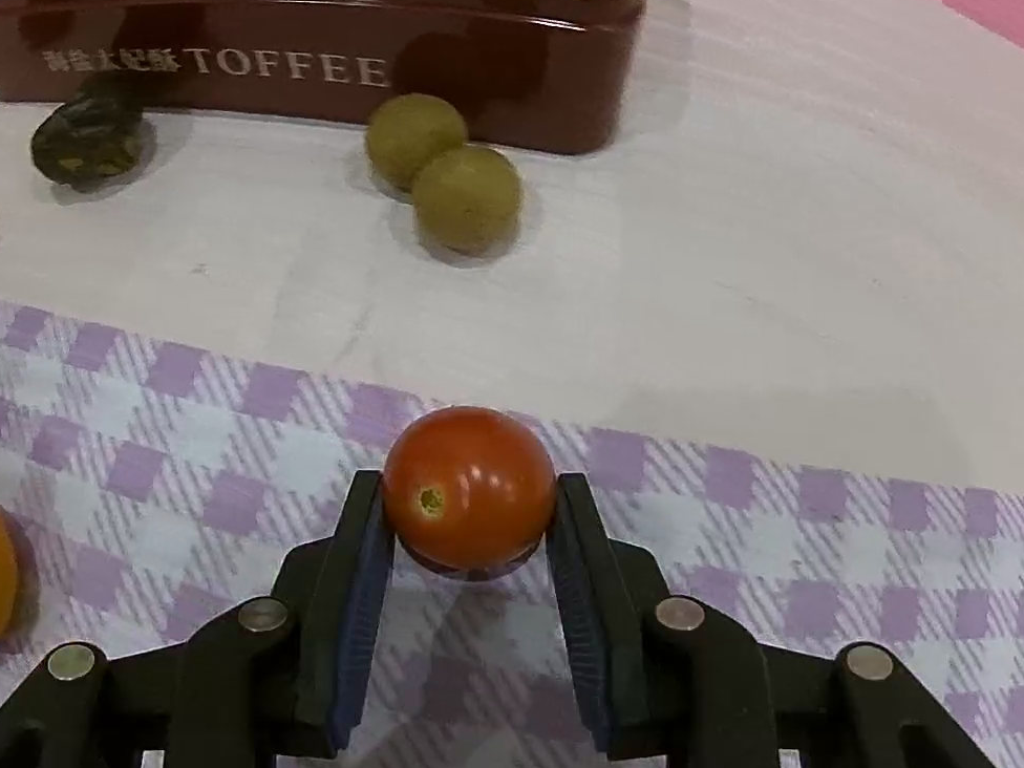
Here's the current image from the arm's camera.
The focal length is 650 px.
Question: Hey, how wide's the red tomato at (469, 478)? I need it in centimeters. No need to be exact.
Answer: Around 3 centimeters.

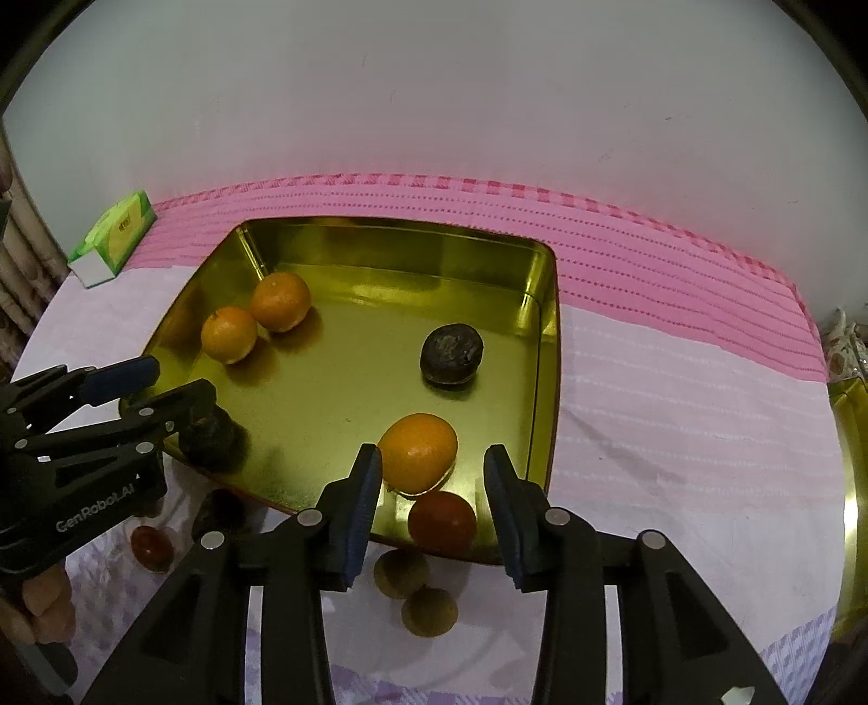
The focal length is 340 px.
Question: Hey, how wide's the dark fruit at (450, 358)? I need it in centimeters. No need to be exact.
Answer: Around 3 centimeters.

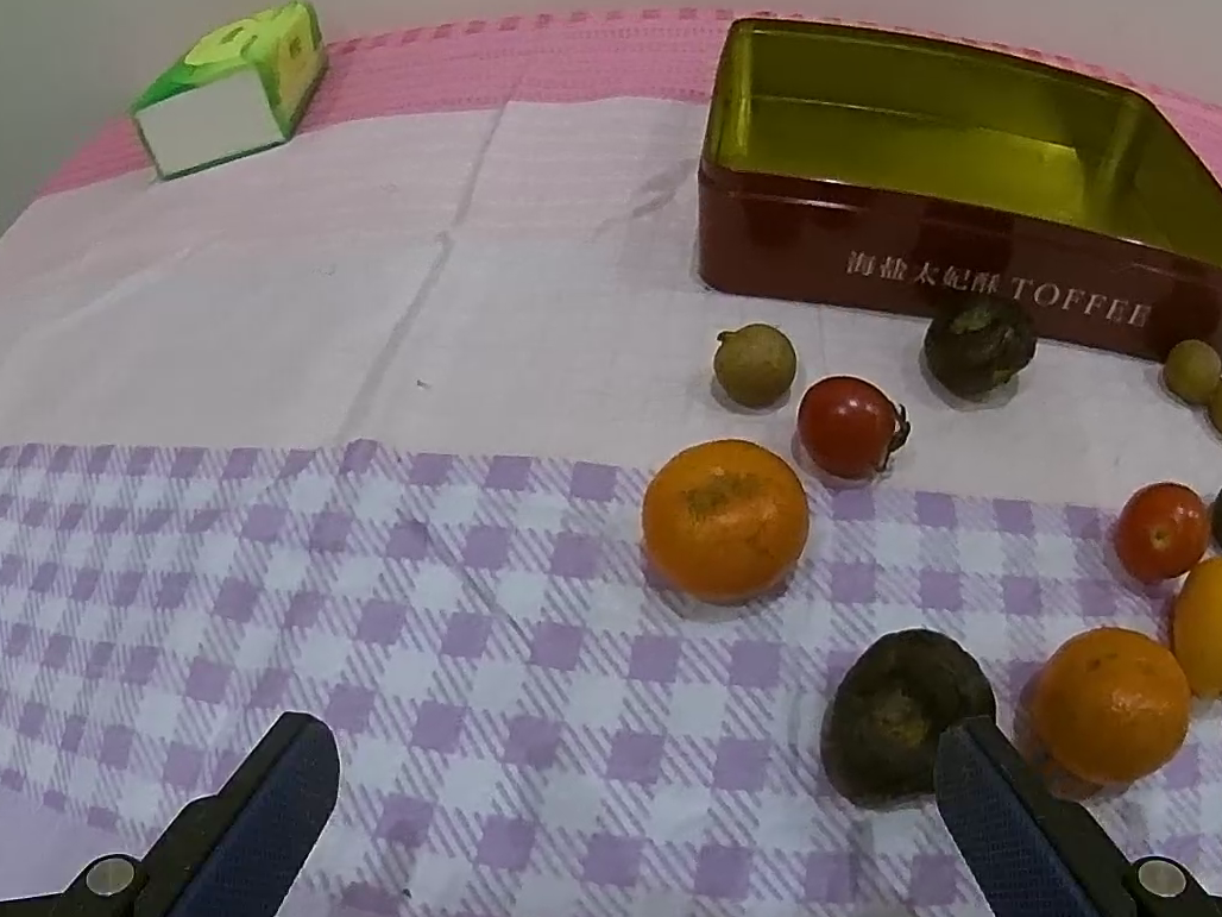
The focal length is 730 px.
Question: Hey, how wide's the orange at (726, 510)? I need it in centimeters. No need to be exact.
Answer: Around 4 centimeters.

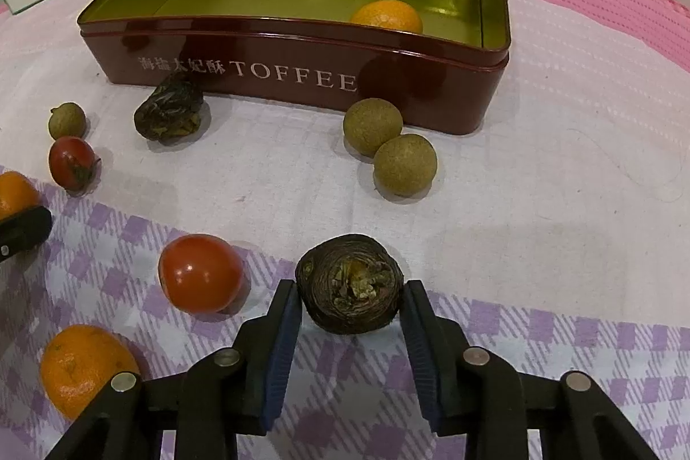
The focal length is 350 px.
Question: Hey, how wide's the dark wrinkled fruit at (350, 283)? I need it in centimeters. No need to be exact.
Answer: Around 3 centimeters.

